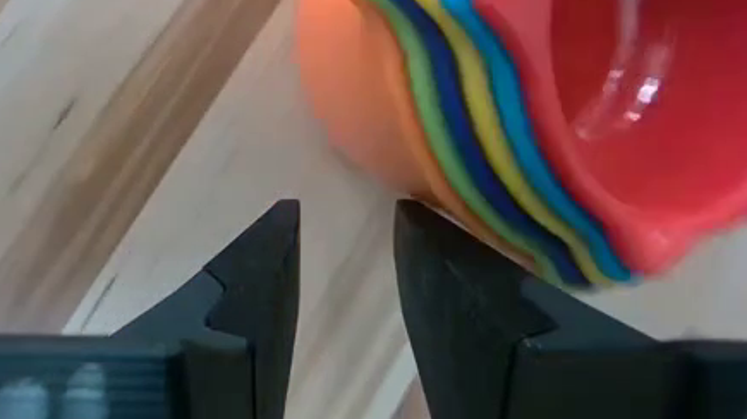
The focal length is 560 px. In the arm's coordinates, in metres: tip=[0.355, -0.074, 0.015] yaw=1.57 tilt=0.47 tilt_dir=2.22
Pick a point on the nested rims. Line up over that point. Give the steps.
Nested rims: at (481, 229)
Where the gripper would land: (306, 202)
Error right in the picture ≈ 0.012 m
Error up in the picture ≈ 0.004 m
Picture right, in the arm's axes = (cos(yaw), sin(yaw)) = (cos(1.57), sin(1.57)) = (0.001, 1.000)
Picture up, in the arm's axes = (-sin(yaw), cos(yaw)) = (-1.000, 0.001)
Move = error right × picture right + error up × picture up = 0.012 × (0.001, 1.000) + 0.004 × (-1.000, 0.001) = (-0.004, 0.012) m
New position = tip + move = (0.355, -0.074) + (-0.004, 0.012) = (0.351, -0.062) m
Length of the move = √((-0.004)² + 0.012²) = 0.013 m
Lined up already (within 0.02 m)? 0.013 < 0.02, so yes
